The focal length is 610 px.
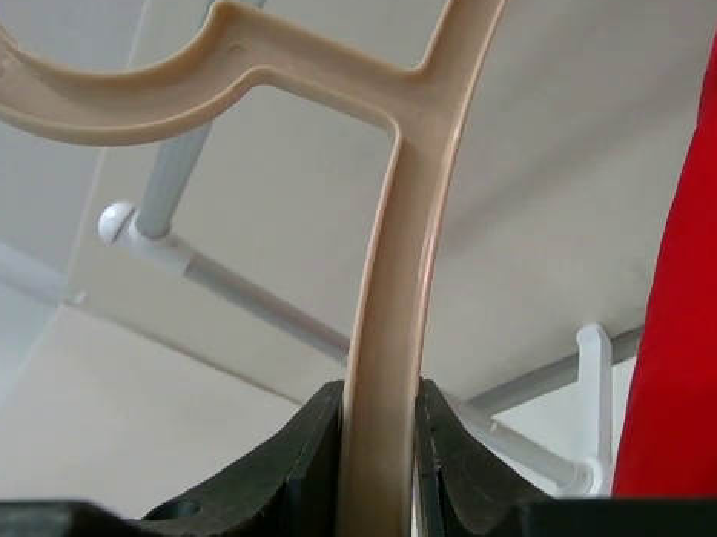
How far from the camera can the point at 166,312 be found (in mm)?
963

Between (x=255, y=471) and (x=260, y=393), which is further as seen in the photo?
(x=260, y=393)

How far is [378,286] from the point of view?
0.414 ft

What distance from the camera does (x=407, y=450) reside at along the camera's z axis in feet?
0.38

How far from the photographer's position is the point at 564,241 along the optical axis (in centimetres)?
57.1

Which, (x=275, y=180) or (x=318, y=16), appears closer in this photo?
(x=318, y=16)

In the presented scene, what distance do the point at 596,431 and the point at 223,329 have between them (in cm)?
59.3

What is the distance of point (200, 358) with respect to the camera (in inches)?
39.32

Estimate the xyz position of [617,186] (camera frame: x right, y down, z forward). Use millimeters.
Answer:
(217, -69, 499)

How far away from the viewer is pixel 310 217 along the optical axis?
0.68m

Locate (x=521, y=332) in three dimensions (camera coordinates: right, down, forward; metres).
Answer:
(0.193, 0.075, 0.704)

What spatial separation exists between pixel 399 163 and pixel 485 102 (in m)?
0.38

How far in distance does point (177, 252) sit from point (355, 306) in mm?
386

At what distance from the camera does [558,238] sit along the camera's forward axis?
57.0 centimetres

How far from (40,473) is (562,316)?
0.71m

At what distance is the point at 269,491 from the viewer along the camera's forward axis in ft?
0.26
